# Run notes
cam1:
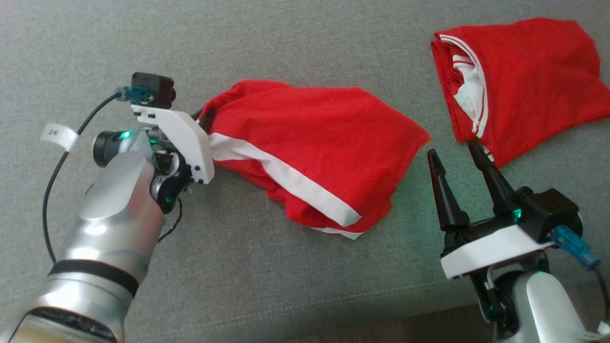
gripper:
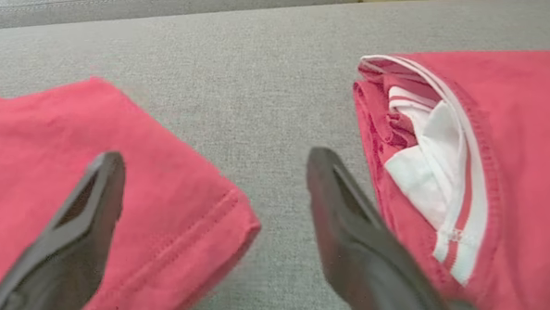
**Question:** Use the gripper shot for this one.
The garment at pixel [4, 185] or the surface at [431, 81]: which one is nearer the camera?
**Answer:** The garment at pixel [4, 185]

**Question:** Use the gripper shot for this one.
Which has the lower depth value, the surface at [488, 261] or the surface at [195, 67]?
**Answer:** The surface at [488, 261]

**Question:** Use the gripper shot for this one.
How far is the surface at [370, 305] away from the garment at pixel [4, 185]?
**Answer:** 16 cm

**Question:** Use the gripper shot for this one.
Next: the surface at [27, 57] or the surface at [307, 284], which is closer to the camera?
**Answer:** The surface at [307, 284]

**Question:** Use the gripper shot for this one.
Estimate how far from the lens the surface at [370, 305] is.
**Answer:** 8 cm

